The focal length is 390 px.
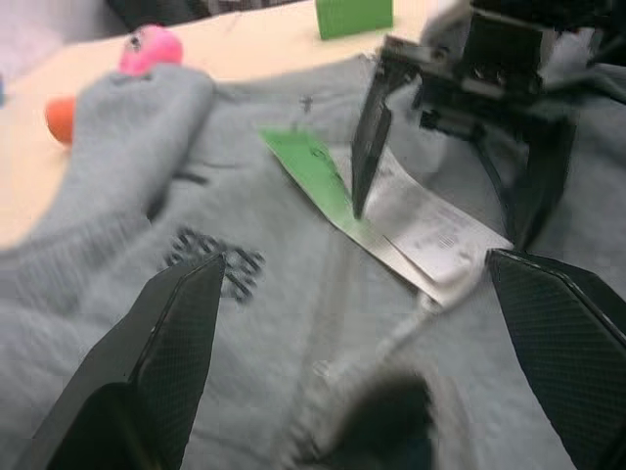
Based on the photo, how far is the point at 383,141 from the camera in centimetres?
17.5

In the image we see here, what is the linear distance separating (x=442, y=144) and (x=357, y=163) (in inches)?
3.40

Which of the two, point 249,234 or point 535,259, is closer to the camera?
point 535,259

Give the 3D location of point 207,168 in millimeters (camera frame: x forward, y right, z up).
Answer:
(279, -76, 49)

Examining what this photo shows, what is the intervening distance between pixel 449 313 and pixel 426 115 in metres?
0.10

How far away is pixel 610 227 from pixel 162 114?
310mm

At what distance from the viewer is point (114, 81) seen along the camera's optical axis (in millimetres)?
350

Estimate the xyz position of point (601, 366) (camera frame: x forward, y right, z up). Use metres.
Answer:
(0.063, 0.048, -0.022)

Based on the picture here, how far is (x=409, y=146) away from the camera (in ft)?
0.79

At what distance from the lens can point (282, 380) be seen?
14.1 centimetres

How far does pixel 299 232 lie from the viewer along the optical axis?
0.20 m

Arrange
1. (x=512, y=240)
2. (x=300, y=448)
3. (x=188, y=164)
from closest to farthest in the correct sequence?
1. (x=300, y=448)
2. (x=512, y=240)
3. (x=188, y=164)

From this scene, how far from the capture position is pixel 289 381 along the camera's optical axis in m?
0.14

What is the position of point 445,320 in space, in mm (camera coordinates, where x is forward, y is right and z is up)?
(155, 54, -34)

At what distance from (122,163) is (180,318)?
0.22 m

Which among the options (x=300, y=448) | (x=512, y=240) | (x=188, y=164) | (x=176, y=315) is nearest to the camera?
(x=176, y=315)

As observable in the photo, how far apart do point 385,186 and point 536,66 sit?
0.09 metres

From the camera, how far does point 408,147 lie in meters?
0.24

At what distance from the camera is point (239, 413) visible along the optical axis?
13.3 centimetres

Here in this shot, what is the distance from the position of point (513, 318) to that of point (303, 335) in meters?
0.09

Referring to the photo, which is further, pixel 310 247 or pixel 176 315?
pixel 310 247

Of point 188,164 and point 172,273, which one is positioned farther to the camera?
point 188,164

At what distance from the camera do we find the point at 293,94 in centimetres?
35.9
